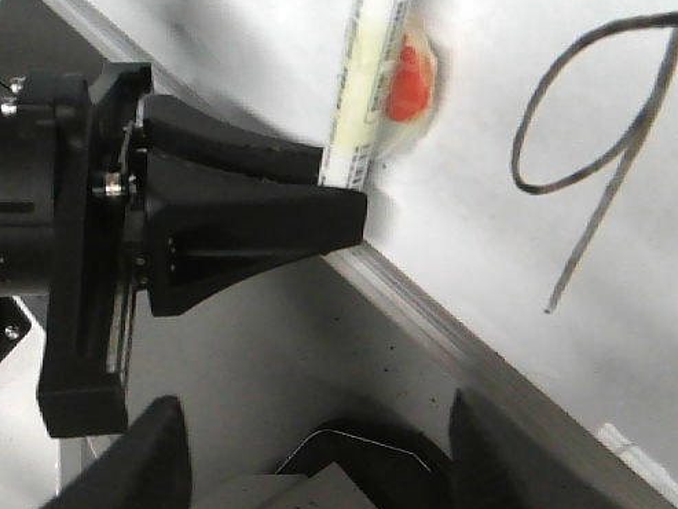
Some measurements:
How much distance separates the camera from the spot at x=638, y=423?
198 millimetres
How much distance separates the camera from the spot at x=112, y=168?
191 millimetres
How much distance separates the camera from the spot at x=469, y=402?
106 millimetres
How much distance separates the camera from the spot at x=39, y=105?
180 millimetres
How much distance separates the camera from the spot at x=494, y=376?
230 millimetres
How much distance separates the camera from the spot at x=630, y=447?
204 millimetres
